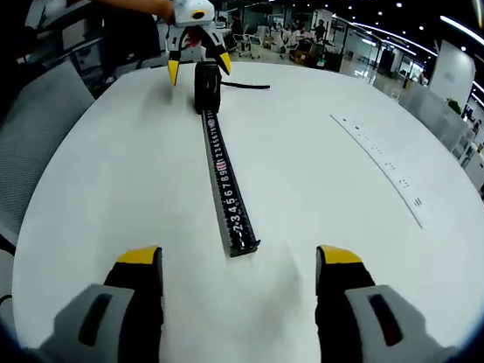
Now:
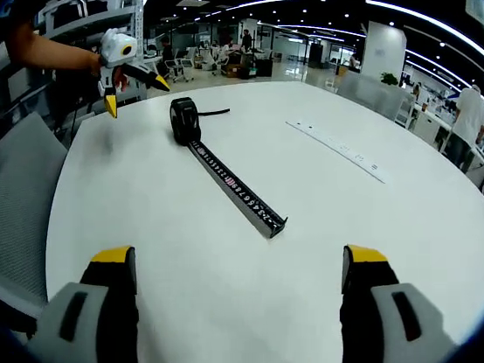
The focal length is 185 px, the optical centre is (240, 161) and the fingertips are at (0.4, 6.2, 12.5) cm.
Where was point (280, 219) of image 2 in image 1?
[252, 238]
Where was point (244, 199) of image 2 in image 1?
[224, 194]
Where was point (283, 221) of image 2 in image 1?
[255, 242]
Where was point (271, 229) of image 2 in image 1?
[233, 248]
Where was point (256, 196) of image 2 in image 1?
[239, 194]
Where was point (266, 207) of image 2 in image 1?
[243, 214]
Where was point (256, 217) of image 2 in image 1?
[225, 223]
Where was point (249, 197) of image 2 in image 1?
[231, 192]
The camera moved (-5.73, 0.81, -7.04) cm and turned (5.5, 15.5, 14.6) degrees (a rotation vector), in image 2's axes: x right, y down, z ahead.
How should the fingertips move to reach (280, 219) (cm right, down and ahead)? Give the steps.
In image 1: (252, 238)
Lens distortion: small
Without the rotation = (252, 238) rotated by (-5.5, -15.5, -14.6) degrees = (224, 261)
Shift in x = 224 - 280 = -56 px
Pixels from centre = 224 - 240 = -16 px
Depth = (focal length · move right - pixels from centre · move ahead) / shift = (185 · (-5.73) - (-16) · (-7.04)) / (-56) = (-1060.05 - 112.64) / (-56) = -1172.69 / (-56) = 20.9 cm
Right of the camera ≈ 4.7 cm
Down from the camera ≈ 6.9 cm
Offset = (right, down, depth) - fingertips = (4.7, 6.9, 20.9) - (0.4, 6.2, 12.5) = (4.3, 0.7, 8.4) cm
Between the fingers? no
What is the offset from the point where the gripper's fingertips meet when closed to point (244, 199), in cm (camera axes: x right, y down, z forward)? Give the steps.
In image 1: (224, 194)
Lens distortion: small
Without the rotation = (224, 194) rotated by (-5.5, -15.5, -14.6) degrees = (183, 225)
Shift in x = 183 - 244 = -61 px
Pixels from centre = 183 - 240 = -57 px
Depth = (focal length · move right - pixels from centre · move ahead) / shift = (185 · (-5.73) - (-57) · (-7.04)) / (-61) = (-1060.05 - 401.28) / (-61) = -1461.33 / (-61) = 24.0 cm
Right of the camera = (x - centre x) · depth / focal length = (244 - 240) · 24.0 / 185 = 0.5 cm
Down from the camera = (y - centre y) · depth / focal length = (199 - 161) · 24.0 / 185 = 4.9 cm
Offset = (right, down, depth) - fingertips = (0.5, 4.9, 24.0) - (0.4, 6.2, 12.5) = (0.1, -1.3, 11.5) cm
Between the fingers? no
